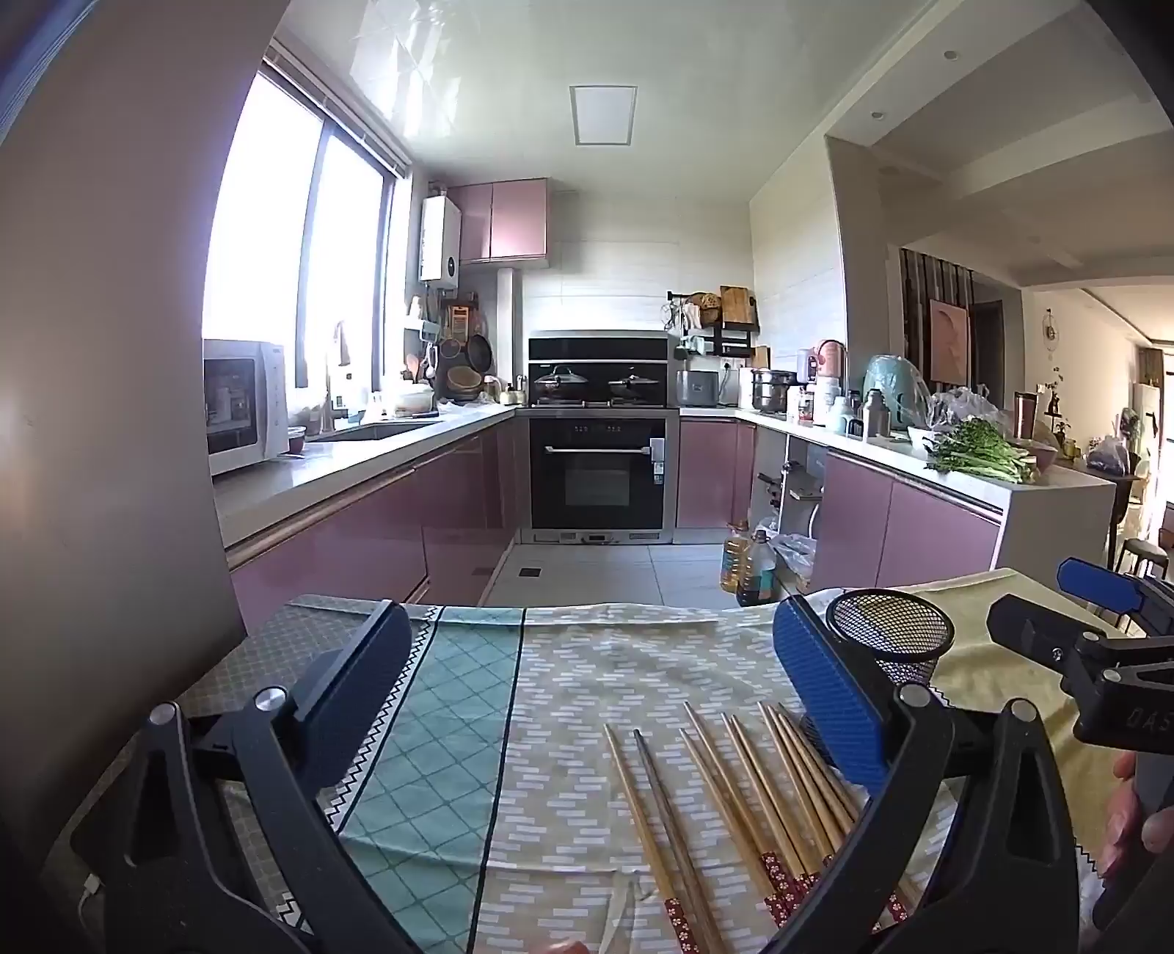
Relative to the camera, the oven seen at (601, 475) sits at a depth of 2.55m.
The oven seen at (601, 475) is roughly 0.84m across.
